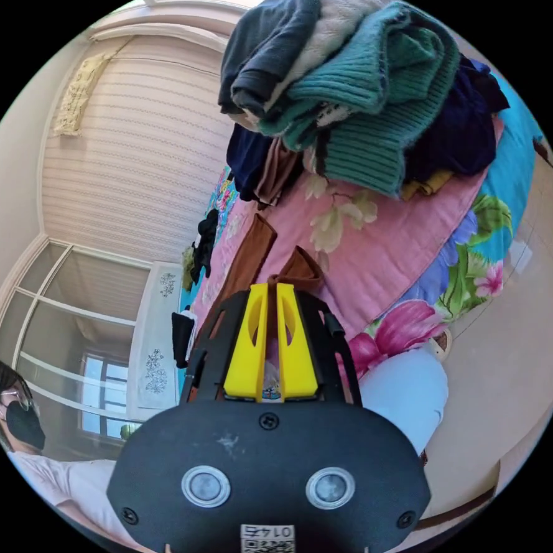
> checking depth order, the brown strip at (247, 252) or the pink sheet at (368, 252) nearer the camera? Tell me briefly.
Should be the pink sheet.
> checking depth order, point (132, 376) or point (156, 184) nearer the camera? Tell me briefly.
Should be point (132, 376).
> checking depth order, point (156, 216) or point (379, 305) nearer the camera? Tell me briefly.
Should be point (379, 305).
> checking depth order, point (148, 247) or point (219, 250) nearer the camera? Tell me briefly.
Should be point (219, 250).
> Estimate the real-world distance between the pink sheet at (368, 252) and the brown strip at (247, 252). Use inches. Answer in a sentence.
I'd say 12.1 inches.
